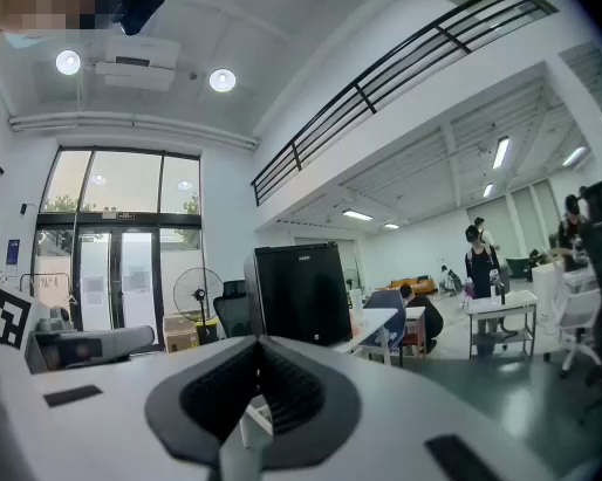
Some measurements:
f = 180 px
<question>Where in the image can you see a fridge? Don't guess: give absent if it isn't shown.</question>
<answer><301, 294></answer>
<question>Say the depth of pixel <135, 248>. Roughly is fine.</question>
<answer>approximately 8 feet</answer>
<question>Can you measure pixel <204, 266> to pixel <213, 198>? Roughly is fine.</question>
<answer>approximately 5 feet</answer>
